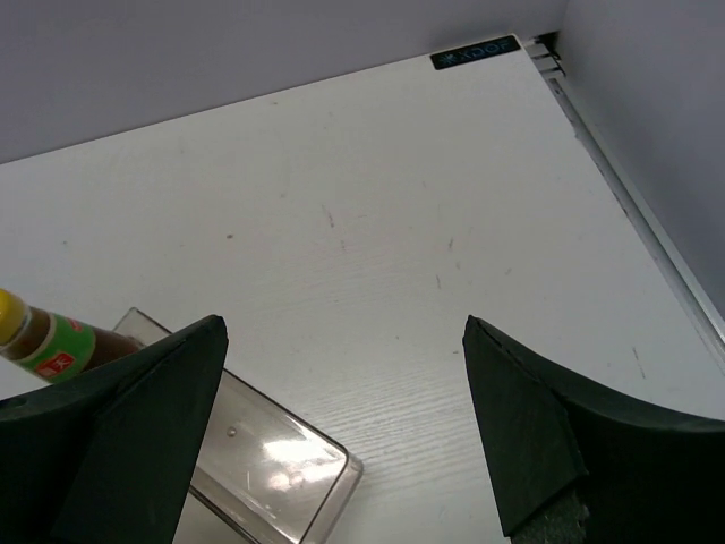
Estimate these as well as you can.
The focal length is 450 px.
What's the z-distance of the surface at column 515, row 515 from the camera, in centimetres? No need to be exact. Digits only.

10

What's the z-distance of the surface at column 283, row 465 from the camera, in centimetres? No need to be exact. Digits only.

30

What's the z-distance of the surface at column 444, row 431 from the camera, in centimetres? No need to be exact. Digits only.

35

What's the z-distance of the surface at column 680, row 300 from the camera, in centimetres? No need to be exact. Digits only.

37

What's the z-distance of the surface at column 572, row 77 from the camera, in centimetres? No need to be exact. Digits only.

57

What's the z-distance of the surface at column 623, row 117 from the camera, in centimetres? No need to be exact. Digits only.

48

